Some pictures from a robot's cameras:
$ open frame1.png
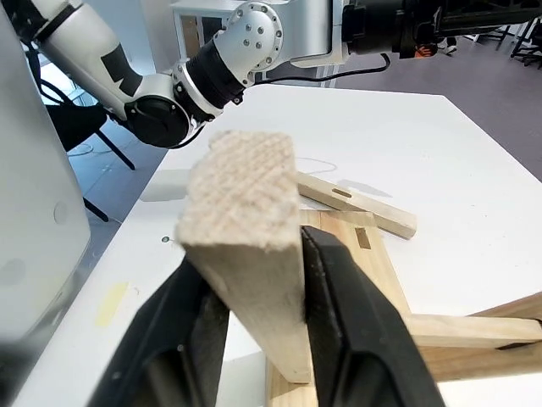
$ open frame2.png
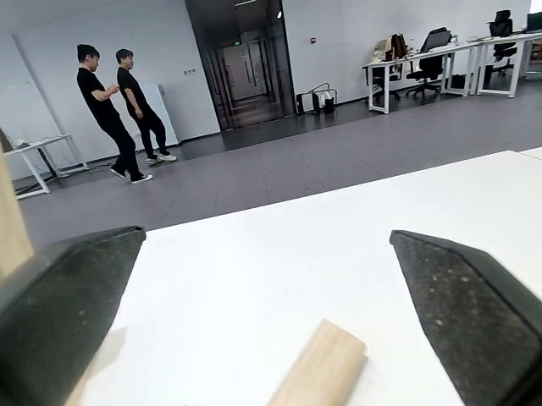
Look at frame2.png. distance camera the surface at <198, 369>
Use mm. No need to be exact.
212 mm.
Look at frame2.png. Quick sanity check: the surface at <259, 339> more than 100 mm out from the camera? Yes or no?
Yes.
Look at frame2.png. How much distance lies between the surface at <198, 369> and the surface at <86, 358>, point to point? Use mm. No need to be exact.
172 mm.
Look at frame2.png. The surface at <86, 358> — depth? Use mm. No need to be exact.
65 mm.
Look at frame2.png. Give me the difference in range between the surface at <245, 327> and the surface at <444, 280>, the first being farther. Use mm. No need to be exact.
170 mm.
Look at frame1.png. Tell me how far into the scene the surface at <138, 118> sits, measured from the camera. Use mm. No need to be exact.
299 mm.
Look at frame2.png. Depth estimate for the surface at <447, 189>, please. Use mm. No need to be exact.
372 mm.
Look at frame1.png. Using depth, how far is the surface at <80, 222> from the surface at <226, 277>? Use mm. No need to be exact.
339 mm.
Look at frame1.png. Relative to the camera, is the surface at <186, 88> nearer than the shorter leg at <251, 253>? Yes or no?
No.
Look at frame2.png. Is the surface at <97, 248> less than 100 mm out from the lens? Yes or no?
Yes.
